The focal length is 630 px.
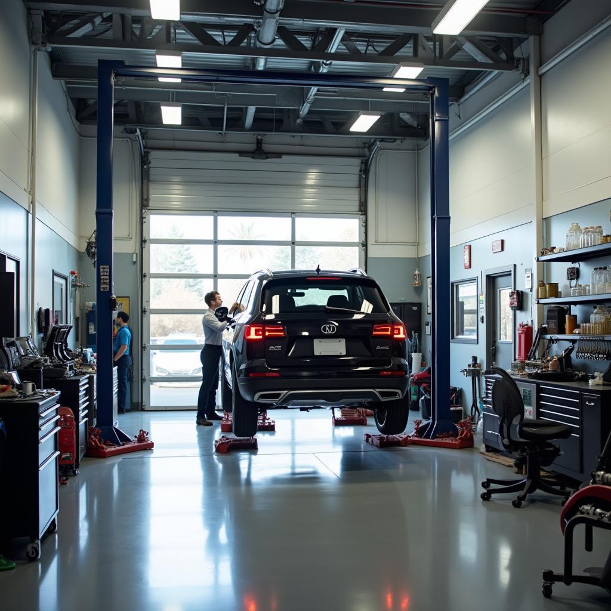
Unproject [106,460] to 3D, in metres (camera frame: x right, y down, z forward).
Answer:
(-1.99, 1.55, 6.29)

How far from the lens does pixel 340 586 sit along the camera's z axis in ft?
10.2

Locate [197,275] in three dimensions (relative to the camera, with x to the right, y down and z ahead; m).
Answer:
(-1.96, -0.54, 11.38)

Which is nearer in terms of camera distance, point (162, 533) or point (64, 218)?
point (162, 533)

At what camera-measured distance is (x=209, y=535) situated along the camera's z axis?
155 inches

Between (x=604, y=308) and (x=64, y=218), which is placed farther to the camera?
(x=64, y=218)

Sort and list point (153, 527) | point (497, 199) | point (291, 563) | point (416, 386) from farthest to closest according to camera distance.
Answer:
point (416, 386) > point (497, 199) > point (153, 527) > point (291, 563)

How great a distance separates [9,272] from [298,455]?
3302mm

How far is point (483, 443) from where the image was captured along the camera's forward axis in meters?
6.59

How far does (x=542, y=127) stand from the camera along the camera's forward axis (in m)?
7.60

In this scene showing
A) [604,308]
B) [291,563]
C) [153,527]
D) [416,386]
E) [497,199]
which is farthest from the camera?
[416,386]

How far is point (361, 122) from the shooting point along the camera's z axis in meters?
10.0

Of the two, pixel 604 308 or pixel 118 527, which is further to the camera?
pixel 604 308

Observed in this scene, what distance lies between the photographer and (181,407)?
11.0 m

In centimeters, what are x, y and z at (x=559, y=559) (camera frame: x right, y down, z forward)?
(144, 143, 354)

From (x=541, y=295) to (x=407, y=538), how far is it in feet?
13.0

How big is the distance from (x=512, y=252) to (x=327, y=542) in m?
5.71

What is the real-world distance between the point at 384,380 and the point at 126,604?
3.15 meters

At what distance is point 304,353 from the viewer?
549cm

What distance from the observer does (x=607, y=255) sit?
20.4 feet

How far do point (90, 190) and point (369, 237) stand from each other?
16.9ft

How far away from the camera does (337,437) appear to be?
766 centimetres

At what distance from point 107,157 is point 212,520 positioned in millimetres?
4368
